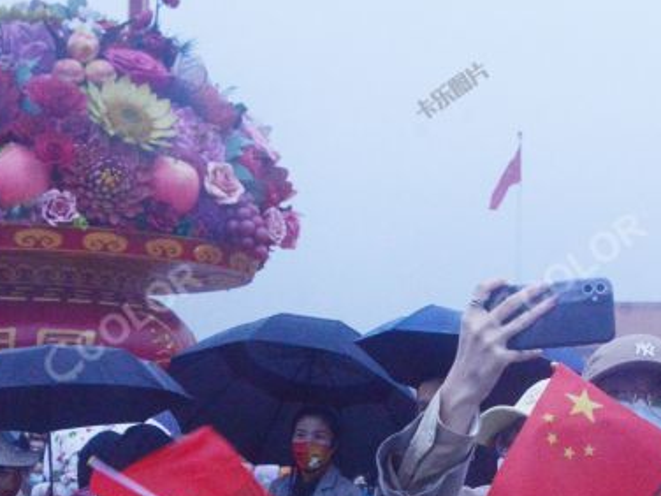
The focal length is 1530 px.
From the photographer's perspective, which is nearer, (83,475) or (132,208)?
(83,475)

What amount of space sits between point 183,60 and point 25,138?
1.22 m

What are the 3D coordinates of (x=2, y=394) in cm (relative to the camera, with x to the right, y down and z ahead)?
(-133, 60, 627)

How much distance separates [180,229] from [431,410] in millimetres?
6744

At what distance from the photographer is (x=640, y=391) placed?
2.94 m

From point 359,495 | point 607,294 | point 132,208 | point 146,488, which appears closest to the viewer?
point 607,294

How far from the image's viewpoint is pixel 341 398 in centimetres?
670

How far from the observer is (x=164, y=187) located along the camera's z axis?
28.8 feet

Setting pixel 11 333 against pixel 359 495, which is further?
pixel 11 333

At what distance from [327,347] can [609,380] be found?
3.46m

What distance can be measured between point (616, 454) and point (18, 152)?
635cm

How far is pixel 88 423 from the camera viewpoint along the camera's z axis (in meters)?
6.37

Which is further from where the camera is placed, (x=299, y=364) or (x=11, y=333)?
(x=11, y=333)

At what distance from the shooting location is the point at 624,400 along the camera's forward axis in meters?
2.94

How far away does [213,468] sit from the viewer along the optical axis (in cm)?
336

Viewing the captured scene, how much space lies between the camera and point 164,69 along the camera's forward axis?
9.19m

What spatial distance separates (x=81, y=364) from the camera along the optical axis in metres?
6.04

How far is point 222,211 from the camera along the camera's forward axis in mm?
9162

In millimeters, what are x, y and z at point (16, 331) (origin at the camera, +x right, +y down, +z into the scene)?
(-1810, 484, 8901)

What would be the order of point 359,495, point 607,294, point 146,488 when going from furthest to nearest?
point 359,495 > point 146,488 > point 607,294

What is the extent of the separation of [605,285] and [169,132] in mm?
6604

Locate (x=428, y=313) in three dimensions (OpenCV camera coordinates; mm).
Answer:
(401, 271, 6268)

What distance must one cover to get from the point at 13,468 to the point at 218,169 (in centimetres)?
336
